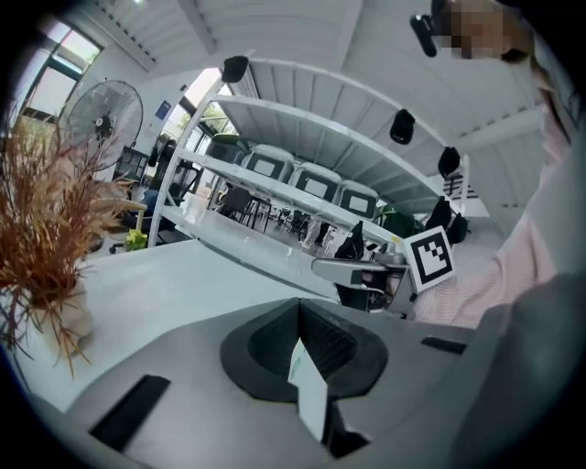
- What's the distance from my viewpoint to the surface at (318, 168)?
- 0.771 metres
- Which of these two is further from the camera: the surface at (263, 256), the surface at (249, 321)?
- the surface at (263, 256)
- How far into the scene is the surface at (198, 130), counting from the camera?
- 3.463 metres
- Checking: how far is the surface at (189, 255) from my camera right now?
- 0.396 metres
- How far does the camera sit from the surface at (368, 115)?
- 0.792 metres
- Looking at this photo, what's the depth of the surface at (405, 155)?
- 0.984 metres
